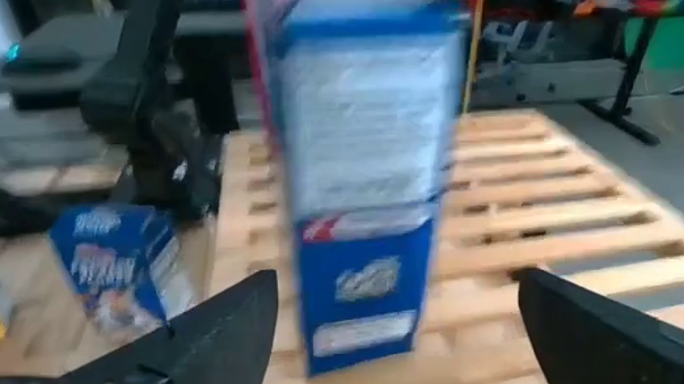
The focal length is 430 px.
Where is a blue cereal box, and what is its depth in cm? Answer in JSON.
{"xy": [114, 240], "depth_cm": 29.7}
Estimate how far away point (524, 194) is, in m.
0.257
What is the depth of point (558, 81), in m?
3.384
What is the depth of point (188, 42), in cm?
75.6
